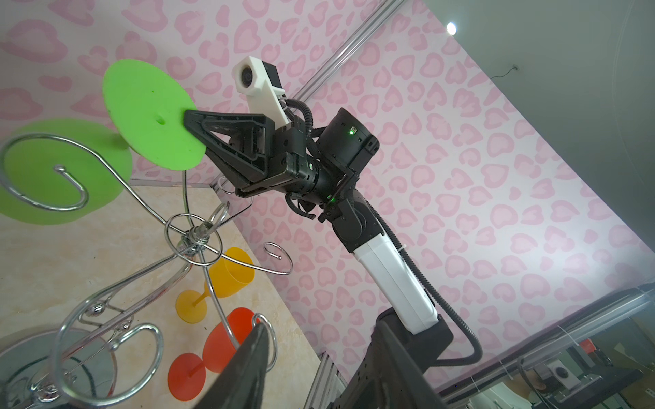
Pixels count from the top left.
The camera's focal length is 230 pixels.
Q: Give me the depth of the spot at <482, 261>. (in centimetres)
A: It's roughly 70.9cm from the lens.
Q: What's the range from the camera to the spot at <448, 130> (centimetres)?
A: Roughly 72.5cm from the viewpoint.
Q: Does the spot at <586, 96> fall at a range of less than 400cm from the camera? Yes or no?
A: yes
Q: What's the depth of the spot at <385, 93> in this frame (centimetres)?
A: 76.5cm, roughly.
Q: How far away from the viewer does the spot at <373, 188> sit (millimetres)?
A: About 791mm.
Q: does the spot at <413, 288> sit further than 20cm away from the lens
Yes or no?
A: yes
